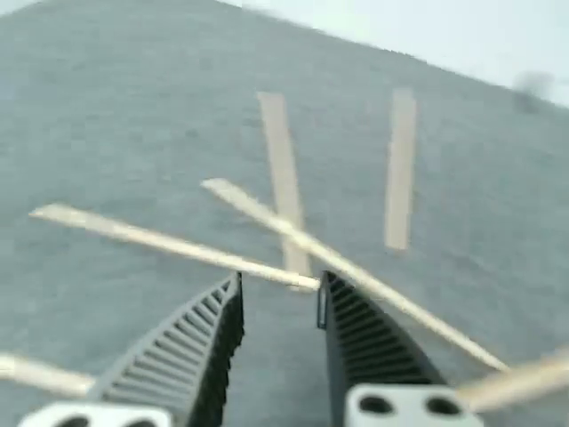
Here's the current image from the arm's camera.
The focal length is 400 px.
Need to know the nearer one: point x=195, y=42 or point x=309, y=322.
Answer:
Point x=309, y=322
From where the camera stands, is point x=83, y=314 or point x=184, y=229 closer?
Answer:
Point x=83, y=314
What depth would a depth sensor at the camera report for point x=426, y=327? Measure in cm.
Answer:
~22.0 centimeters
